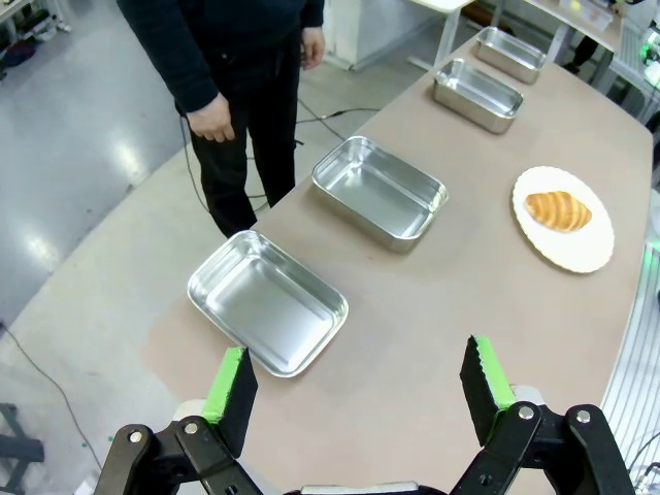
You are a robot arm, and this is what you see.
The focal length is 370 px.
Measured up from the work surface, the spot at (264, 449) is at 0.000 m.
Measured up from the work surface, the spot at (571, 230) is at 0.017 m.
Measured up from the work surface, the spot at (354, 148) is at 0.041 m.
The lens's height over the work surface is 0.475 m.
